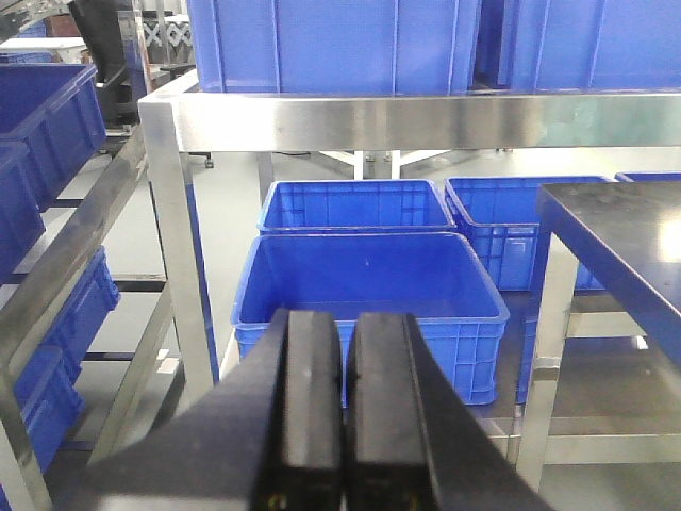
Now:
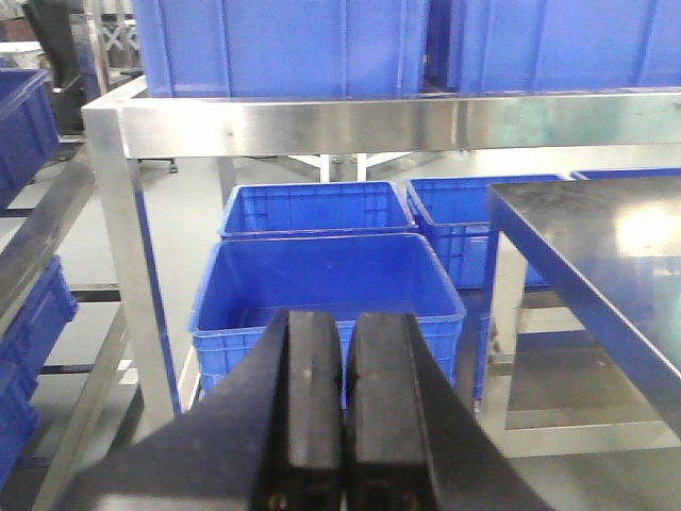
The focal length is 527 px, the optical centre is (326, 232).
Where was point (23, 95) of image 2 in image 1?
[74, 89]
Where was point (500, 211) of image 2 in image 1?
[552, 212]
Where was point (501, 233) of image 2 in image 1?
[553, 234]
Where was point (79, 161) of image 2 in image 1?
[123, 154]
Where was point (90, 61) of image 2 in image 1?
[137, 57]
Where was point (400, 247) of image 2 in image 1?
[439, 246]
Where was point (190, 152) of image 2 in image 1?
[241, 147]
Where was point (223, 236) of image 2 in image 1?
[262, 231]
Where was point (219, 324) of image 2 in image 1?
[259, 317]
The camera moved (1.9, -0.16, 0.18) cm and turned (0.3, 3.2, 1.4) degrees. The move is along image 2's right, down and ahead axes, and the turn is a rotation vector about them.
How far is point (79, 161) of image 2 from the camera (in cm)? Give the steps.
Match in image 1: (123, 154)
Lens distortion: small
Corrected for the turn = (123, 154) rotated by (-0.3, -3.2, -1.4) degrees = (87, 160)
Shift in x = 87 - 79 = 8 px, too small to triangulate
Depth ≈ 111.1 cm
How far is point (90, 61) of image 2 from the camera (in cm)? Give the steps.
Match in image 1: (137, 57)
Lens distortion: small
Corrected for the turn = (137, 57) rotated by (-0.3, -3.2, -1.4) degrees = (99, 61)
Shift in x = 99 - 90 = 9 px, too small to triangulate
Depth ≈ 132.1 cm
